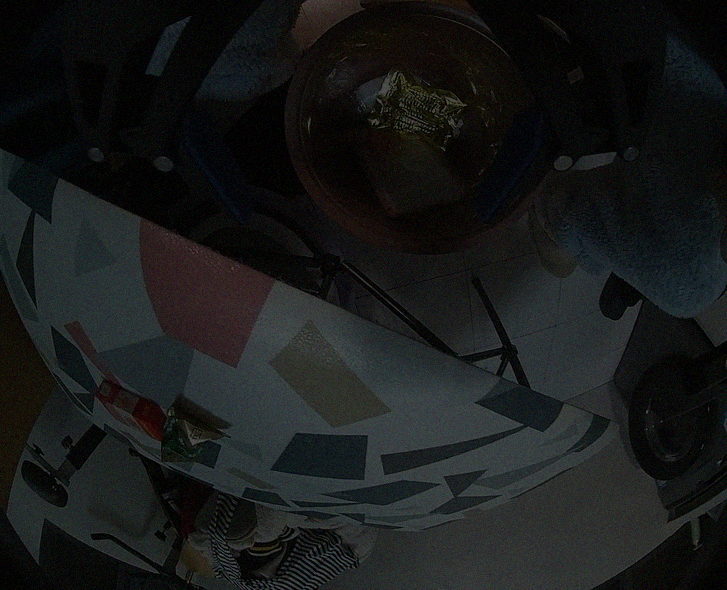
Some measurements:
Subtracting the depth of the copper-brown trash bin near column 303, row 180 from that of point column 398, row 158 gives 110 mm.
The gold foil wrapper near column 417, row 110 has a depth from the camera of 349 mm.
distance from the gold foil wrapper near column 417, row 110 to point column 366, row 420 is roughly 415 mm
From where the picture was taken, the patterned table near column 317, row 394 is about 172 mm away.
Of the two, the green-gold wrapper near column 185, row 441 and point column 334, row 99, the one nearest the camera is the green-gold wrapper near column 185, row 441.
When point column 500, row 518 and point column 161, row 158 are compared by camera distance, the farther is point column 500, row 518.
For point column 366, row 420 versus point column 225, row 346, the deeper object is point column 366, row 420.
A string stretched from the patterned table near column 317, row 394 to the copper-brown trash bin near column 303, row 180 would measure 185 mm.
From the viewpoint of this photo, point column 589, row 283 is 674 mm away.
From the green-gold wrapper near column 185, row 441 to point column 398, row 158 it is 421 mm.
